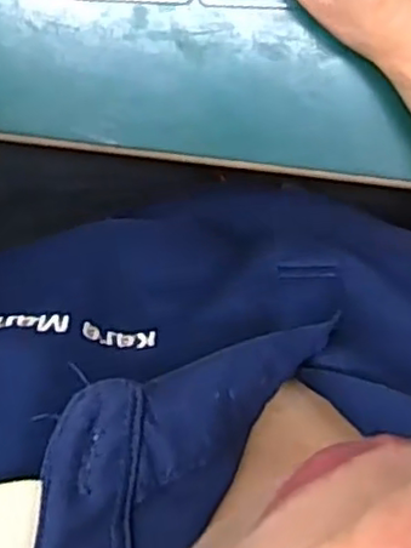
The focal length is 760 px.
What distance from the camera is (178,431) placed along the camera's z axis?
22.9 centimetres

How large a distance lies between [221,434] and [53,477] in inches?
2.04

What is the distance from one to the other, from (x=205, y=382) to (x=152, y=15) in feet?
0.895

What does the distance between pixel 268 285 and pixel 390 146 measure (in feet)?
0.563

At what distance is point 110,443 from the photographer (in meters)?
0.219

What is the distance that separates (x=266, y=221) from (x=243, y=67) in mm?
122

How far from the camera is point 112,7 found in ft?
1.421

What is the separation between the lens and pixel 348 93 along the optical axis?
438 millimetres

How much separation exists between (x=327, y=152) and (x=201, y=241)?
0.468ft

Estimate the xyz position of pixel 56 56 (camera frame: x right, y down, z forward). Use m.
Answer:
(-0.090, -0.130, 0.442)

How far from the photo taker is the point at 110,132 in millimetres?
454

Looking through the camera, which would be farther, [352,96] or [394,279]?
[352,96]

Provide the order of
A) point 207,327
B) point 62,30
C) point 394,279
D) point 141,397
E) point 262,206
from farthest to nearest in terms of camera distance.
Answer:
point 62,30 → point 262,206 → point 394,279 → point 207,327 → point 141,397

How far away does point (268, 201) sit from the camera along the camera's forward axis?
399 mm

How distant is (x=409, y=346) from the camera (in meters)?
0.292

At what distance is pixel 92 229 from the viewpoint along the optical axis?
0.343 m

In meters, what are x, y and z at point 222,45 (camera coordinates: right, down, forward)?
(0.010, -0.136, 0.440)

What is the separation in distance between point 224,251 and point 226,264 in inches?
0.50

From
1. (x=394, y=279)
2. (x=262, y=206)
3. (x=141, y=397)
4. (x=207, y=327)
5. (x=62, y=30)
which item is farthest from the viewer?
(x=62, y=30)

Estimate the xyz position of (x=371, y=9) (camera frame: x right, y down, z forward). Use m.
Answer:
(0.085, -0.135, 0.371)

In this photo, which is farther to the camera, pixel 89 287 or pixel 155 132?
pixel 155 132

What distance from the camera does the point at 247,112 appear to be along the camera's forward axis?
0.450 m

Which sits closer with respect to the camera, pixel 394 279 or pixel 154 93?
pixel 394 279
